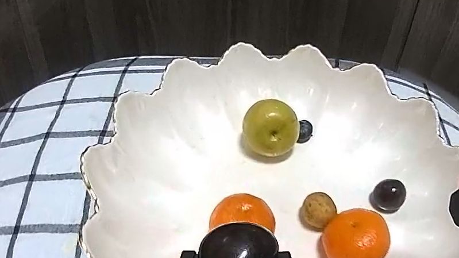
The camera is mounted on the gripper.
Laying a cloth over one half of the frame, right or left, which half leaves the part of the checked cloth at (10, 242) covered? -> Left.
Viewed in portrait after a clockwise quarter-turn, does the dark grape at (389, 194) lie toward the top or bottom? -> Bottom.
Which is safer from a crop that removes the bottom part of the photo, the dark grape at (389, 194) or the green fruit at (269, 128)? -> The green fruit.
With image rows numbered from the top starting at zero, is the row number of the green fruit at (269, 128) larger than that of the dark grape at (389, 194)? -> No.
